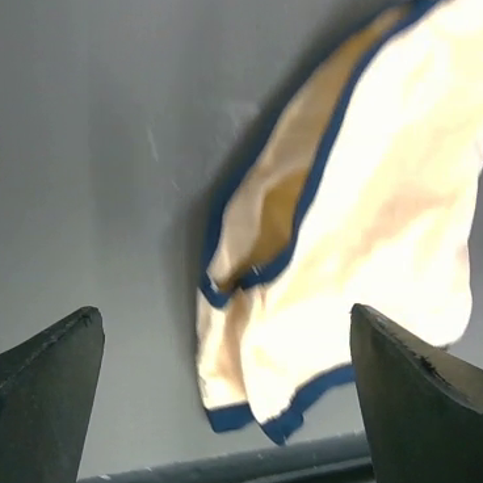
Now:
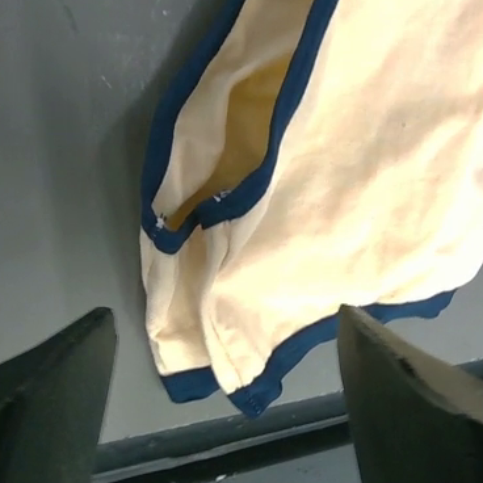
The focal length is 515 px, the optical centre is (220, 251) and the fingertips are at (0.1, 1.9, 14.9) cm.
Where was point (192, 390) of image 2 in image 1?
[230, 421]
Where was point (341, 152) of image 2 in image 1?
[348, 235]
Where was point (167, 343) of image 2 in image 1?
[212, 380]
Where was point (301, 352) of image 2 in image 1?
[319, 391]
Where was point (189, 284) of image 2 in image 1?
[232, 334]
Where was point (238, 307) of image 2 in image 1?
[270, 353]
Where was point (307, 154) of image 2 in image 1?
[321, 236]
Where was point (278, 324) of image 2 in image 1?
[301, 368]
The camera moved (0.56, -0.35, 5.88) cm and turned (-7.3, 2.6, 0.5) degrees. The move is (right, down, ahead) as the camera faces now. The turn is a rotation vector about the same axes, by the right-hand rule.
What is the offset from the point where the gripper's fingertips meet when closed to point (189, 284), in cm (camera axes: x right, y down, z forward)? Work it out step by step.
Same point in image 1: (232, 334)
Lens distortion: small
With the camera's turn undone = (232, 334) rotated by (7.3, -2.6, -0.5) degrees = (209, 268)
Disparity in x = 209 - 189 = 20 px
Pixels from centre = 209 - 220 = -11 px
Depth = (focal length × move right - pixels from centre × move ahead) / disparity = (515 × 0.56 - (-11) × 5.88) / 20 = (288.4 - (-64.68)) / 20 = 353.08 / 20 = 17.7 cm
Right of the camera = (x - centre x) × depth / focal length = (189 - 220) × 17.7 / 515 = -1.1 cm
Down from the camera = (y - centre y) × depth / focal length = (284 - 251) × 17.7 / 515 = 1.1 cm
Offset = (right, down, depth) - fingertips = (-1.1, 1.1, 17.7) - (0.1, 1.9, 14.9) = (-1.2, -0.8, 2.8) cm
Would the fingertips close on that exact spot? no
